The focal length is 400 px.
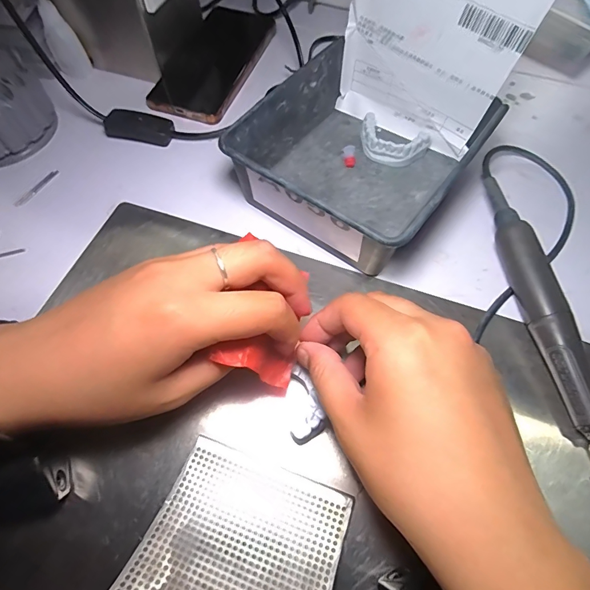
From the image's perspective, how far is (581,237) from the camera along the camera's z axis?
1.079 ft

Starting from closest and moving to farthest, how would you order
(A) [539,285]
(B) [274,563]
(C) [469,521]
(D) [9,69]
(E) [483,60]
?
1. (C) [469,521]
2. (B) [274,563]
3. (A) [539,285]
4. (E) [483,60]
5. (D) [9,69]

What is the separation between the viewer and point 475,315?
28.9cm

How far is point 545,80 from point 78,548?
1.850 ft

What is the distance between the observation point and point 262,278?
0.218 m

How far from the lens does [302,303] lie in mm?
242

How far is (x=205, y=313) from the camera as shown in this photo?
0.616 ft

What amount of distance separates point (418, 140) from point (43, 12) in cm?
36.7

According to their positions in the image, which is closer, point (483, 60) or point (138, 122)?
point (483, 60)

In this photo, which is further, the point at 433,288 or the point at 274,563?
the point at 433,288

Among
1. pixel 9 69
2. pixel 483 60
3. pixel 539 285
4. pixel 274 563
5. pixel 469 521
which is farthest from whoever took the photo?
pixel 9 69

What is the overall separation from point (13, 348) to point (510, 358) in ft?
0.985

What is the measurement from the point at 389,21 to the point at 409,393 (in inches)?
12.03

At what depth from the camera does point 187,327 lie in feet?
0.608

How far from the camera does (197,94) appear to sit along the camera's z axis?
46.8 centimetres

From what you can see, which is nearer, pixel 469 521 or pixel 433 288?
pixel 469 521

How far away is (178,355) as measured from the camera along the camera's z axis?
19.1 cm

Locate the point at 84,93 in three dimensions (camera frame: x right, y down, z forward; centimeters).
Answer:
(-22.2, -21.3, 42.1)

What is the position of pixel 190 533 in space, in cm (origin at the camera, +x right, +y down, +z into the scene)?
(-5.5, 12.6, 21.1)

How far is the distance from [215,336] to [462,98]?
0.285 m

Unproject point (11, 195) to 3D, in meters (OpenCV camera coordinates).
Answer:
(-0.242, -0.085, 0.339)

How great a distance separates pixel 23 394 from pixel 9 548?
0.342 feet

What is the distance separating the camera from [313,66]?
33.0 cm
